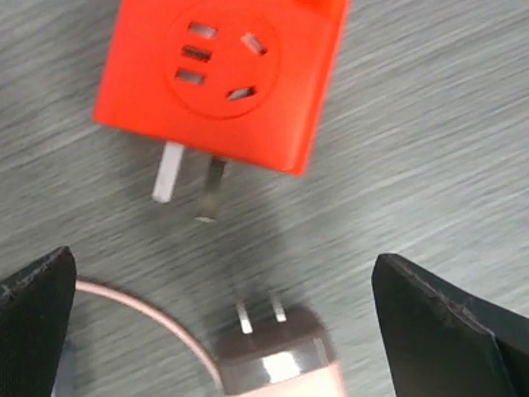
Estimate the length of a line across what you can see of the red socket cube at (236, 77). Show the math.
Real size ≈ 5.9 cm
Edges: (110, 44), (323, 100)
Size in pixels = √((323 − 110)² + (100 − 44)²) = 220 px
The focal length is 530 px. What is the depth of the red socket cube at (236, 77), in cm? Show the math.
Depth = focal length × real size / size in pixels = 530 × 5.9 / 220 = 14.2 cm
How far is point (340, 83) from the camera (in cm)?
20.1
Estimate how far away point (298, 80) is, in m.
0.142
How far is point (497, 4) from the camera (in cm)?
20.4
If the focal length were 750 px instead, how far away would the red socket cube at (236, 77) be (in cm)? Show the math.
Depth = focal length × real size / size in pixels = 750 × 5.9 / 220 = 20.1 cm
